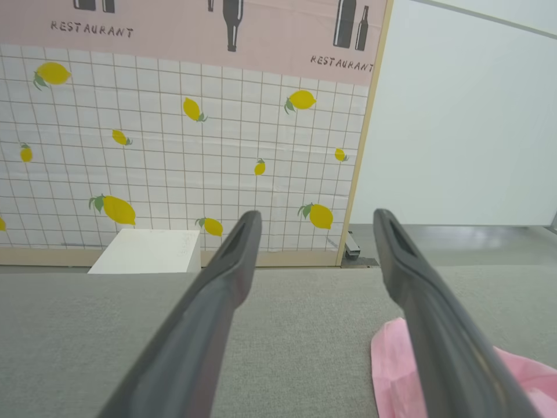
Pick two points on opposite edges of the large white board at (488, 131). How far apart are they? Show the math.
Real size ≈ 75.1 cm
Endpoints: (469, 225), (510, 26)
Size in pixels = √((510 - 469)² + (225 - 26)²) = 203 px
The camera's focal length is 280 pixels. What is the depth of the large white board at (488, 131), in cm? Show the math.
Depth = focal length × real size / size in pixels = 280 × 75.1 / 203 = 103.6 cm
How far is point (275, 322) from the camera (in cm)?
30.4
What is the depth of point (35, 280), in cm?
32.4
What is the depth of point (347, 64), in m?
0.723
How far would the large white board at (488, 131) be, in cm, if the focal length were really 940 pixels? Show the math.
Depth = focal length × real size / size in pixels = 940 × 75.1 / 203 = 347.8 cm
